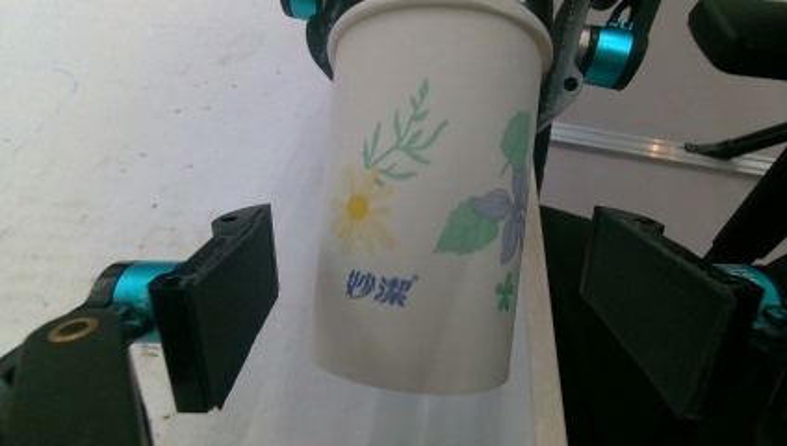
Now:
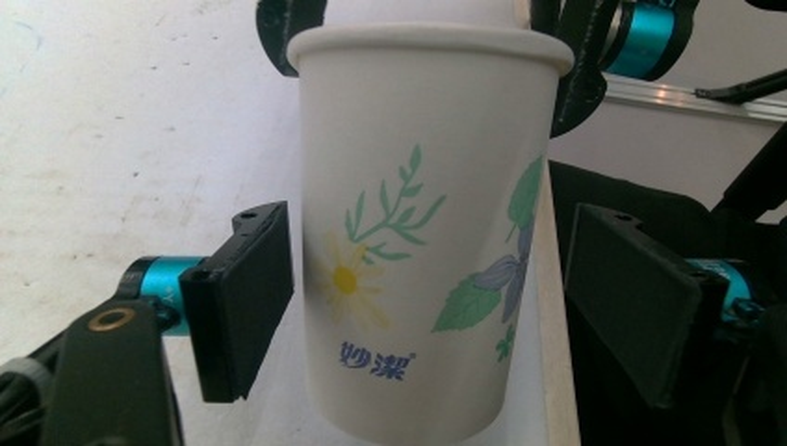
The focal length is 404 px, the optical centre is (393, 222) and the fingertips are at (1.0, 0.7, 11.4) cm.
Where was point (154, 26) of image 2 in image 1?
[180, 75]
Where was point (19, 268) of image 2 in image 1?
[40, 290]
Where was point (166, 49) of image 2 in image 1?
[189, 95]
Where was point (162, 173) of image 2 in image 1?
[179, 206]
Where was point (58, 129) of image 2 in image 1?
[86, 163]
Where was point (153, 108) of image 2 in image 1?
[174, 147]
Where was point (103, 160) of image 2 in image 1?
[125, 193]
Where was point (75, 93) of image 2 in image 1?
[104, 132]
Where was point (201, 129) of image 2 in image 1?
[217, 166]
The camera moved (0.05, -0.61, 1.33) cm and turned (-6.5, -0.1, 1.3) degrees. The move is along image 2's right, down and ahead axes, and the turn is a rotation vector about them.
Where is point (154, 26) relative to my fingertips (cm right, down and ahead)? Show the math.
Match in image 1: (180, 75)
Lens distortion: small
Without the rotation = (180, 75) rotated by (6.5, 0.1, -1.3) degrees = (166, 26)
Disparity in x = 166 − 154 = 12 px
Pixels from centre = 166 − 393 = -227 px
Depth = (focal length × move right − pixels from centre × move ahead) ÷ disparity = (404 × 0.05 − (-227) × 1.33) ÷ 12 = (20.2 − (-301.91)) ÷ 12 = 322.11 ÷ 12 = 26.8 cm
Right of the camera ≈ -16.0 cm
Down from the camera ≈ -13.1 cm
From the fingertips = (right, down, depth) − fingertips = (-16.0, -13.1, 26.8) − (1.0, 0.7, 11.4) = (-17.0, -13.8, 15.4) cm
Would the fingertips close on that exact spot? no
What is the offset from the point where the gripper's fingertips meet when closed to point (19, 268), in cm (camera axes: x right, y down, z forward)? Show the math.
Match in image 1: (40, 290)
Lens distortion: small
Without the rotation = (40, 290) rotated by (6.5, 0.1, -1.3) degrees = (47, 251)
Disparity in x = 47 − 19 = 28 px
Pixels from centre = 47 − 393 = -346 px
Depth = (focal length × move right − pixels from centre × move ahead) ÷ disparity = (404 × 0.05 − (-346) × 1.33) ÷ 28 = (20.2 − (-460.18)) ÷ 28 = 480.38 ÷ 28 = 17.2 cm
Right of the camera ≈ -16.1 cm
Down from the camera ≈ 2.0 cm
From the fingertips = (right, down, depth) − fingertips = (-16.1, 2.0, 17.2) − (1.0, 0.7, 11.4) = (-17.1, 1.3, 5.8) cm
Would the fingertips close on that exact spot? no
